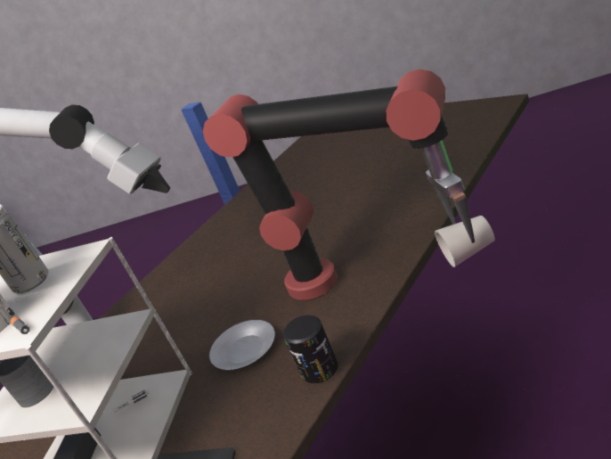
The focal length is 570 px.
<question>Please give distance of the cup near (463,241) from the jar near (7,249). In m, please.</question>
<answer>They're about 0.82 meters apart.</answer>
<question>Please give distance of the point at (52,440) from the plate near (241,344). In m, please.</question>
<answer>They're about 0.44 meters apart.</answer>
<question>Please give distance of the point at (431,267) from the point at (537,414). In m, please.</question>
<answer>They're about 0.79 meters apart.</answer>
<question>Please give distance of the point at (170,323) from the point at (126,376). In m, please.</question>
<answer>They're about 0.17 meters apart.</answer>
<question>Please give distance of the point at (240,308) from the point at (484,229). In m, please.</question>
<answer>They're about 0.58 meters apart.</answer>
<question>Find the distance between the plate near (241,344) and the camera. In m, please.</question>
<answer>The plate near (241,344) sits about 1.23 meters away.</answer>
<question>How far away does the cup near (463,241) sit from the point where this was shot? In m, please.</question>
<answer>Its depth is about 1.11 meters.</answer>
